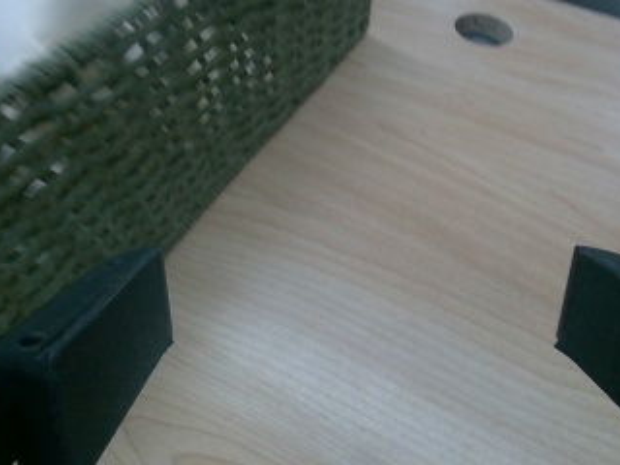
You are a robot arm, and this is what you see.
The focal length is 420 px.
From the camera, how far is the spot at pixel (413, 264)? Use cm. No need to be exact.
It's 22 centimeters away.
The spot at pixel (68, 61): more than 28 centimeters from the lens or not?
No.
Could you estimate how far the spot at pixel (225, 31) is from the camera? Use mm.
It's about 184 millimeters away.
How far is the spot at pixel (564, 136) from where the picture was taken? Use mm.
Close to 281 millimeters.
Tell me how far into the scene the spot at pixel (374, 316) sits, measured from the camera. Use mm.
208 millimeters from the camera.
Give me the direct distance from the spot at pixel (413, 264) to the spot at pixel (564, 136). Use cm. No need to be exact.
Looks like 16 centimeters.
